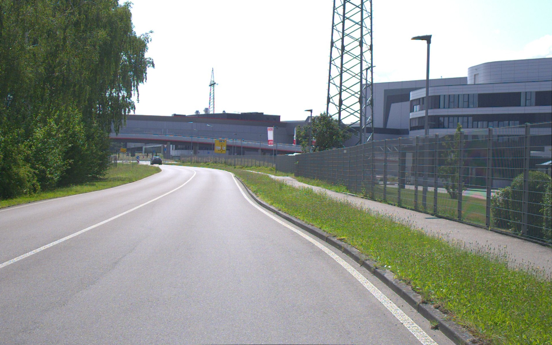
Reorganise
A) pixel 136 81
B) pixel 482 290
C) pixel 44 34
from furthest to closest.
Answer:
pixel 136 81
pixel 44 34
pixel 482 290

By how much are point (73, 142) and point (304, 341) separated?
39747 millimetres

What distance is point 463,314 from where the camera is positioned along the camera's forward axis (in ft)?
28.8

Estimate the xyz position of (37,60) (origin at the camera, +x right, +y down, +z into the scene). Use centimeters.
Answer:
(-983, -449, 4101)

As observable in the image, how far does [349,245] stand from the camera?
16.1 metres

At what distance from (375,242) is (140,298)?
6.07m

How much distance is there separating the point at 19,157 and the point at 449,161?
57.1 feet

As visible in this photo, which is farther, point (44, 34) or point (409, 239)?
point (44, 34)

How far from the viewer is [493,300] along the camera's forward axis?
8926 mm

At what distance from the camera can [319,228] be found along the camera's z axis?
1976 centimetres

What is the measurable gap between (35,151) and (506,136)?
23.9m

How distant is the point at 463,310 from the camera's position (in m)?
8.92

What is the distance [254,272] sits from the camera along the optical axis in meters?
13.3

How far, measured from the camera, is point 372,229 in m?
18.6

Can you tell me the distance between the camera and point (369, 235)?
17.0 m

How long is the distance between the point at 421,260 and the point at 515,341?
5.55 m

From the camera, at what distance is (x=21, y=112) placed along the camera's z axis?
39.9 metres

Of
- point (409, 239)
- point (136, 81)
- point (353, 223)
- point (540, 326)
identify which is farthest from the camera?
point (136, 81)

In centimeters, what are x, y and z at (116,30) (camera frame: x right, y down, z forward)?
(-911, -795, 5675)

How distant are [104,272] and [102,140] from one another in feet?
140

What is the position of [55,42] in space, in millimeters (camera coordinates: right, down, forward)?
(-10619, -6099, 47831)

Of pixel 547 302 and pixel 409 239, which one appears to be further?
pixel 409 239
